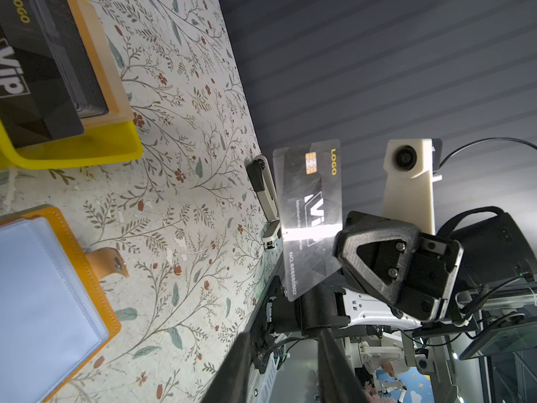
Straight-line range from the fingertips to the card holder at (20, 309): 16.0cm.
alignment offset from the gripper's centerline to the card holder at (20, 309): Left by 15.3cm / down by 2.3cm.
